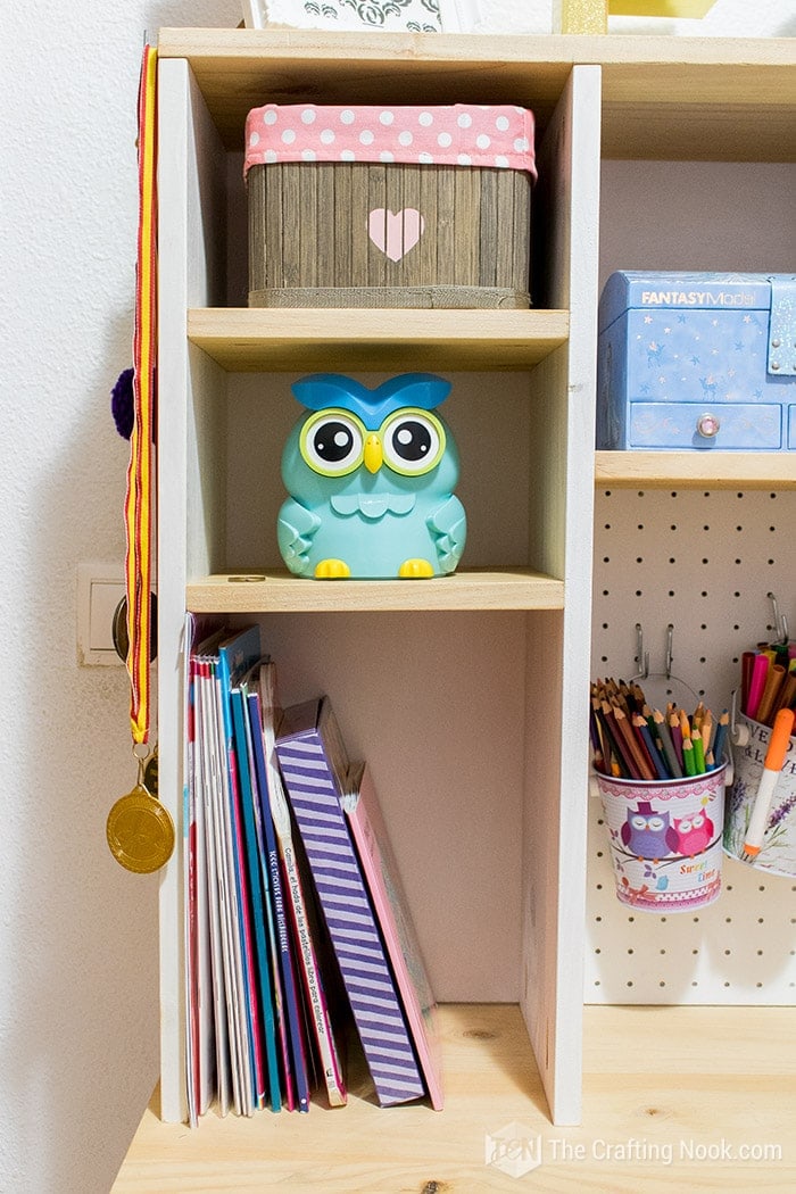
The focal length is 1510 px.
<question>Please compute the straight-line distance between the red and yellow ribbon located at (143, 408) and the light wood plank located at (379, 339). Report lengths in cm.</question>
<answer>14.9 centimeters</answer>
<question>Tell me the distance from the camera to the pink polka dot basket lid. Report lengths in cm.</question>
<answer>91.4 centimeters</answer>
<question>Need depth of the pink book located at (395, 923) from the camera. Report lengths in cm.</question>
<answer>98.7 centimeters</answer>
